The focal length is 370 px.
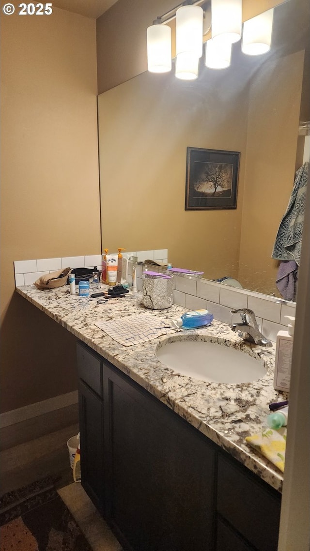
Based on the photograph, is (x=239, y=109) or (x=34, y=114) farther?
(x=34, y=114)

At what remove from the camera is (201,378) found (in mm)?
1372

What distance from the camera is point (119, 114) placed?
2172mm

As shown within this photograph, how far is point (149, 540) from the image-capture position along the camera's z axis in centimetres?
118

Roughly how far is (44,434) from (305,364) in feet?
6.98

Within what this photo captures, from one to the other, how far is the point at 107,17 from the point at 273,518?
245 centimetres

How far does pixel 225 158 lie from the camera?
1546 millimetres

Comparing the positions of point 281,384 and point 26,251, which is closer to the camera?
point 281,384

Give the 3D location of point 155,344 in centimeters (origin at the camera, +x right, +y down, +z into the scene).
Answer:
(0, 25, 132)

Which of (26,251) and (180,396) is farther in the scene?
(26,251)

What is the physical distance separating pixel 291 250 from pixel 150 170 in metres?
1.05

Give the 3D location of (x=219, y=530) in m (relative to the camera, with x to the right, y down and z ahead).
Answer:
(0.15, 0.60, 0.87)

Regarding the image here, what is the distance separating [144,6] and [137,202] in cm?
98

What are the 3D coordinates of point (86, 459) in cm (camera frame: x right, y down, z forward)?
(-29, 78, 156)

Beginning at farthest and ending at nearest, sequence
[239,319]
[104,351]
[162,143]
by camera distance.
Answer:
[162,143] > [239,319] > [104,351]

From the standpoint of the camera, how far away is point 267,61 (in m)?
1.30

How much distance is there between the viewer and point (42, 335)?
2.32 metres

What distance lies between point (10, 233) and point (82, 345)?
0.98 meters

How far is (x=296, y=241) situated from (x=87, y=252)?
147cm

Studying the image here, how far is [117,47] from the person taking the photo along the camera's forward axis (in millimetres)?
2082

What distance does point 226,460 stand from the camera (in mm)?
822

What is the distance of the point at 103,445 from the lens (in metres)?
1.40

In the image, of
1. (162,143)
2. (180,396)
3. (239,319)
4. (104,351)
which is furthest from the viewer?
(162,143)
